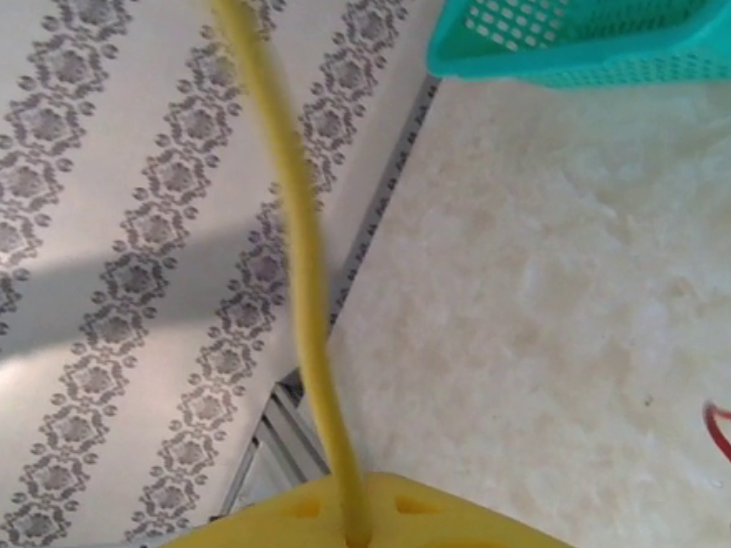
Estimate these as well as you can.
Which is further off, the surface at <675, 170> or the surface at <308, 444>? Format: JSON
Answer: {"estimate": "surface at <308, 444>"}
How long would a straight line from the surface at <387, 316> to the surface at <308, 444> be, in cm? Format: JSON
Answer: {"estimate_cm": 16.6}
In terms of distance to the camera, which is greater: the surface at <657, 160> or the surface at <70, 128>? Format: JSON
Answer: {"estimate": "surface at <70, 128>"}
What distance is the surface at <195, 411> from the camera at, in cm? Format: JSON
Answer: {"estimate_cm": 76.0}
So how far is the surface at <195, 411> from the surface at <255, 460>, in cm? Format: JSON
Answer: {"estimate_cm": 9.3}
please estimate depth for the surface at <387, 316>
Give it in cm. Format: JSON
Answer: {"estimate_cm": 63.8}
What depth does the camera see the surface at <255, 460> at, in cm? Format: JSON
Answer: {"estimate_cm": 77.6}
